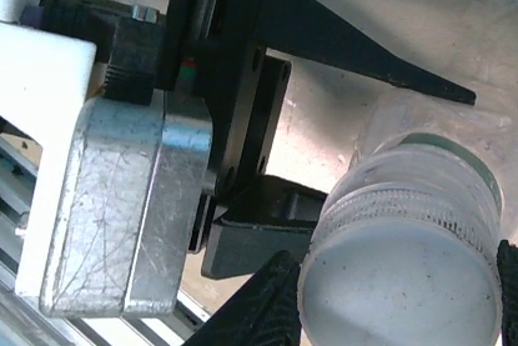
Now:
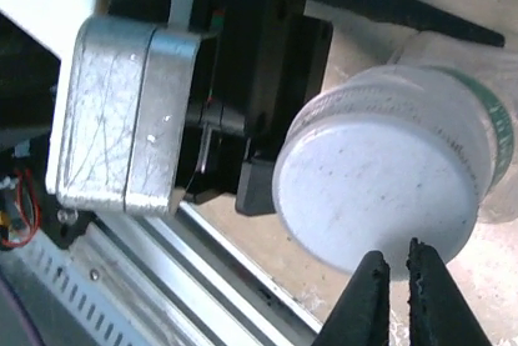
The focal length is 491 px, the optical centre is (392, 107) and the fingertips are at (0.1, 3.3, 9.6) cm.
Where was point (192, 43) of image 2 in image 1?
[206, 131]
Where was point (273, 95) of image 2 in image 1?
[241, 146]
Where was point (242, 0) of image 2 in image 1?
[218, 53]
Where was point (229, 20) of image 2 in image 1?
[202, 73]
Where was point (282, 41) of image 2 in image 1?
[253, 91]
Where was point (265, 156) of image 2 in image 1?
[234, 216]
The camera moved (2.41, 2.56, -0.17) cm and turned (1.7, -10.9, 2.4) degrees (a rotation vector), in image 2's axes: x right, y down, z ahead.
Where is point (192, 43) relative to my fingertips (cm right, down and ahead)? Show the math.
In image 1: (206, 131)
Lens distortion: small
Without the rotation = (206, 131) rotated by (-1.7, 10.9, -2.4) degrees = (308, 150)
Shift in x = 308 − 192 = 116 px
Pixels from centre = 308 − 392 = -84 px
Depth = (focal length × move right − pixels from centre × move ahead) / shift = (491 × 2.41 − (-84) × (-0.17)) / 116 = (1183.31 − 14.28) / 116 = 1169.03 / 116 = 10.1 cm
Right of the camera = (x − centre x) × depth / focal length = (192 − 392) × 10.1 / 491 = -4.1 cm
Down from the camera = (y − centre y) × depth / focal length = (43 − 107) × 10.1 / 491 = -1.3 cm
Offset = (right, down, depth) − fingertips = (-4.1, -1.3, 10.1) − (0.1, 3.3, 9.6) = (-4.2, -4.6, 0.5) cm
Between the fingers? no
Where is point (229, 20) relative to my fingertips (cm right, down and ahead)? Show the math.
In image 1: (202, 73)
Lens distortion: small
Without the rotation = (202, 73) rotated by (-1.7, 10.9, -2.4) degrees = (302, 95)
Shift in y = 95 − 20 = 75 px
Pixels from centre = 95 − 107 = -12 px
Depth = (focal length × move down − pixels from centre × move ahead) / shift = (491 × 2.56 − (-12) × (-0.17)) / 75 = (1256.96 − 2.04) / 75 = 1254.92 / 75 = 16.7 cm
Right of the camera = (x − centre x) × depth / focal length = (229 − 392) × 16.7 / 491 = -5.5 cm
Down from the camera = (y − centre y) × depth / focal length = (20 − 107) × 16.7 / 491 = -3.0 cm
Offset = (right, down, depth) − fingertips = (-5.5, -3.0, 16.7) − (0.1, 3.3, 9.6) = (-5.6, -6.3, 7.1) cm
Between the fingers? no
